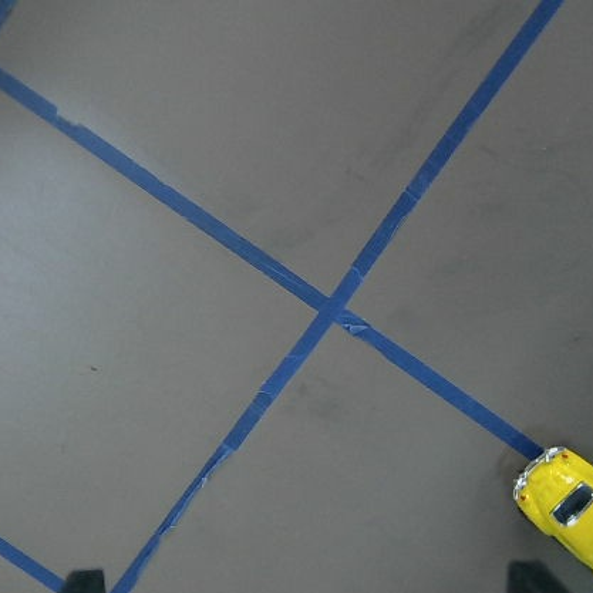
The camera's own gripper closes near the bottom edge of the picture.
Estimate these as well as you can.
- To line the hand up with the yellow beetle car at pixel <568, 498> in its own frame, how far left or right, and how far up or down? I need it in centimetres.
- Right: 16.0 cm; down: 4.6 cm
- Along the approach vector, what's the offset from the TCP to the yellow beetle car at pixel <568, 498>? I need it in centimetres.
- 19.7 cm
